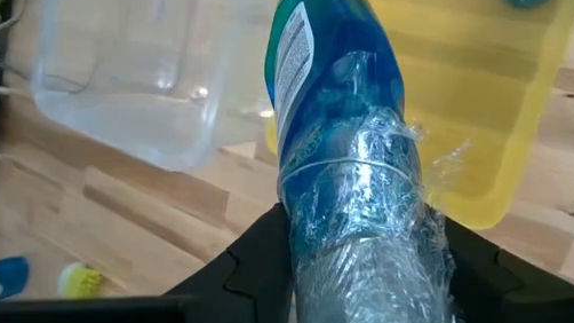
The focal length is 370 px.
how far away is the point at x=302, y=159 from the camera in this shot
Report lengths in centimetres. 9.4 centimetres
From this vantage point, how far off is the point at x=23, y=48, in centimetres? 57.9 centimetres
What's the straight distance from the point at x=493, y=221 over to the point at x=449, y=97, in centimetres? 10.7 centimetres
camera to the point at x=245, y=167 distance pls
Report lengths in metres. 0.402 metres
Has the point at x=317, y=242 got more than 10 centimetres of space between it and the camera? No
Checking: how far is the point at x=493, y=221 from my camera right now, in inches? 11.3 inches
